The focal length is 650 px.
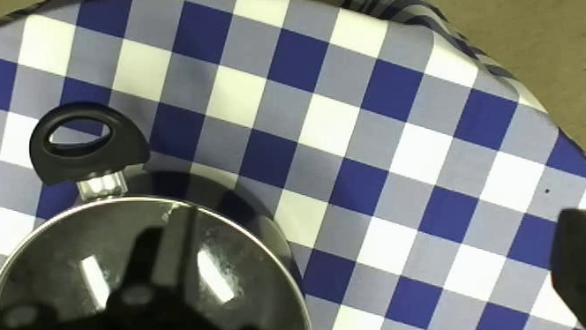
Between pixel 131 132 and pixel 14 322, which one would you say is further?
pixel 131 132

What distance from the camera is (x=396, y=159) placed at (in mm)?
549

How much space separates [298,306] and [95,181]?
0.560ft

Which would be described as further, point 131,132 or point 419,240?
point 419,240

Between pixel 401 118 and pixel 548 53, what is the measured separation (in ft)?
2.691

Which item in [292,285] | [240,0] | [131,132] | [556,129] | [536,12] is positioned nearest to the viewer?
[131,132]

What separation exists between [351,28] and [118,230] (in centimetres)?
24.3

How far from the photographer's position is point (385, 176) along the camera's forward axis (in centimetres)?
55.3

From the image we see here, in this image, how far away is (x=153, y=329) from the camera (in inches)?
4.17

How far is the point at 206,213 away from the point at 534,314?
322 millimetres

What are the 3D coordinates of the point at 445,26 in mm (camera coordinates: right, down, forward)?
(142, -131, 617)

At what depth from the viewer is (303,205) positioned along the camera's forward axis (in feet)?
1.833

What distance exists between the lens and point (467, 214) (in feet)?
1.850

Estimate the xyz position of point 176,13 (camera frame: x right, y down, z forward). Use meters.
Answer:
(-0.093, -0.122, 0.513)

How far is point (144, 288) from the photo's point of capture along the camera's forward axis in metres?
0.115

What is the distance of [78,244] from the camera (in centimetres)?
49.0

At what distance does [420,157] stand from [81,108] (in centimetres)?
27.9

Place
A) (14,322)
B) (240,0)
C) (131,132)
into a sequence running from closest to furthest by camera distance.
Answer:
(14,322) < (131,132) < (240,0)

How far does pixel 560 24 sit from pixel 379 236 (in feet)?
2.776

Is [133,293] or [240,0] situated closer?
[133,293]

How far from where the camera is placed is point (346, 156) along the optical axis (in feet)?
1.797

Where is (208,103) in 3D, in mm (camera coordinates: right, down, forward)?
(-70, -51, 533)

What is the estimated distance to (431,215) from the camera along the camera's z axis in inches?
22.18
